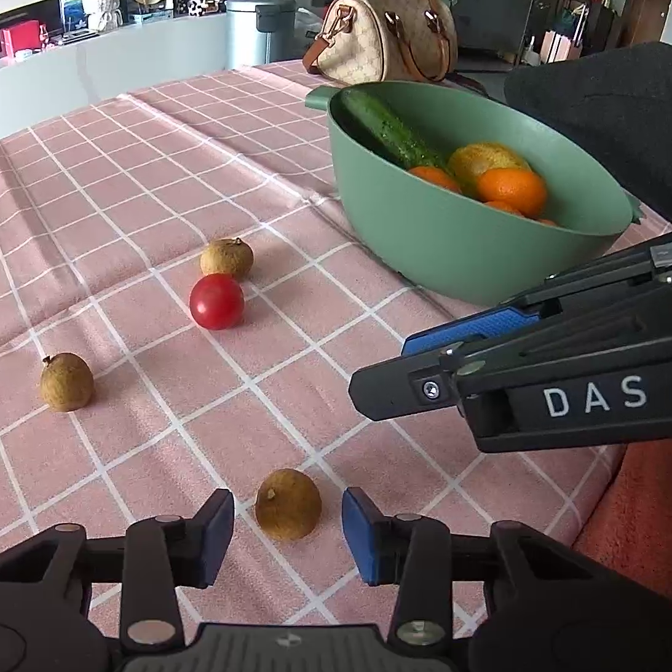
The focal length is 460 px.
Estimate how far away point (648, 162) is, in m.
0.360
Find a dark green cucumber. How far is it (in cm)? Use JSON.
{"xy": [365, 107], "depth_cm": 23.0}
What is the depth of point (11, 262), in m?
0.248
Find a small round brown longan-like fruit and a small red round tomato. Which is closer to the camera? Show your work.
Small round brown longan-like fruit: pixel (290, 505), depth ~ 15.5 cm
Small red round tomato: pixel (215, 296), depth ~ 21.0 cm
Depths: 15.5 < 21.0
Answer: small round brown longan-like fruit
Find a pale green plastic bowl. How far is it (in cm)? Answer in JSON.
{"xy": [464, 249], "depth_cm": 19.5}
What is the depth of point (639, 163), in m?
0.370
